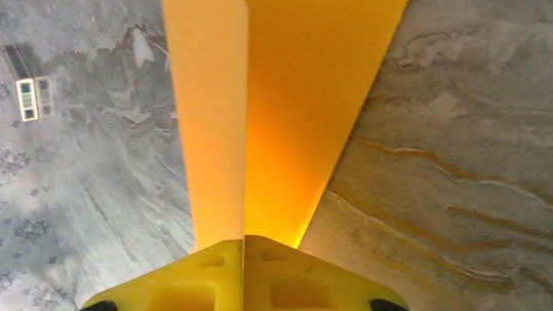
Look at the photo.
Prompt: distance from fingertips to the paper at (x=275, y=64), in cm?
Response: 4.5 cm

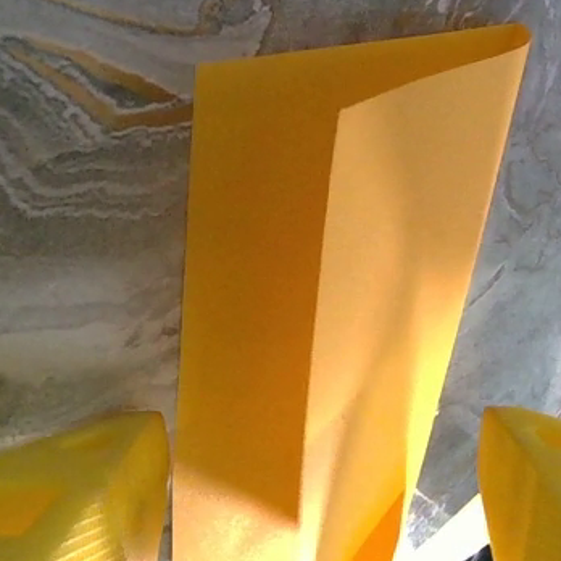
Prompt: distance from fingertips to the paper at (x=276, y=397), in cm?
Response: 1.1 cm

